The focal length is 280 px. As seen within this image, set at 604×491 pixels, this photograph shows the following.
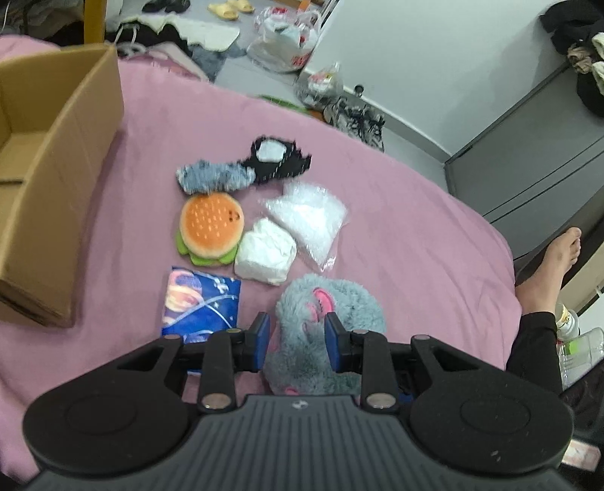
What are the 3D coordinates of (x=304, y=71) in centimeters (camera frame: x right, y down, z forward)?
(2.4, -75.6, 100.4)

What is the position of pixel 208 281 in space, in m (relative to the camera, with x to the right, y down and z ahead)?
(-0.059, 0.019, 0.176)

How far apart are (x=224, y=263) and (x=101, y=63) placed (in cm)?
17.1

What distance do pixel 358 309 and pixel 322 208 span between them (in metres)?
0.108

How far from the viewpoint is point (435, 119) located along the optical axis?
1.105 m

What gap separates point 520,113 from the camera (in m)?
0.841

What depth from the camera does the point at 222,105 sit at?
0.257m

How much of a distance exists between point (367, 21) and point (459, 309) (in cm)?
108.5

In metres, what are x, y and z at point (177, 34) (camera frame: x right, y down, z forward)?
(-0.478, -0.855, 0.777)

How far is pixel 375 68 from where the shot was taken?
967mm

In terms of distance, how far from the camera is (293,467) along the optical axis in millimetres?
41

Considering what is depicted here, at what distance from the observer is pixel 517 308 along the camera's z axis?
32.5 centimetres

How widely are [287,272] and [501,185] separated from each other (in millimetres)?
1163

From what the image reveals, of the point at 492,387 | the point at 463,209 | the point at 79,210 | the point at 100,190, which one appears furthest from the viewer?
the point at 463,209

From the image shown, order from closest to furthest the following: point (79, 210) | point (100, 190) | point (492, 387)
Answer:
point (492, 387), point (79, 210), point (100, 190)

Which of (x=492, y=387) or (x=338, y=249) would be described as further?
(x=338, y=249)

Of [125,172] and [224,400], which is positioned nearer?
[224,400]

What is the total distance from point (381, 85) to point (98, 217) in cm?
121.7

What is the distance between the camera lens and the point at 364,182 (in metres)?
0.292

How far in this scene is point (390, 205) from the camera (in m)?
0.295

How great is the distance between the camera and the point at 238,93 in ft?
0.893

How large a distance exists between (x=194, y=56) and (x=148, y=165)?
40.49 inches

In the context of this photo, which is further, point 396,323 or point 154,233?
point 396,323
